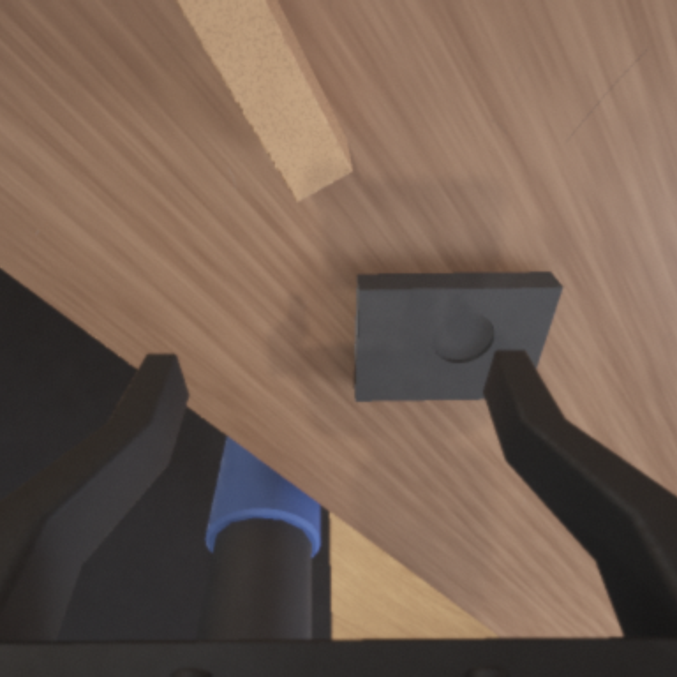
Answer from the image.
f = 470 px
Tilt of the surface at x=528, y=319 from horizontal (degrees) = 0
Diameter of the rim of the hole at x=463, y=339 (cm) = 3.4
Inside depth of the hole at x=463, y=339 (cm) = 0.3
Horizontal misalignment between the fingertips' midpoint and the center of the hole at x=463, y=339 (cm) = 11.0
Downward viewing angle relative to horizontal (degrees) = 54
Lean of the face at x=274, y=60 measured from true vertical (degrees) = 90
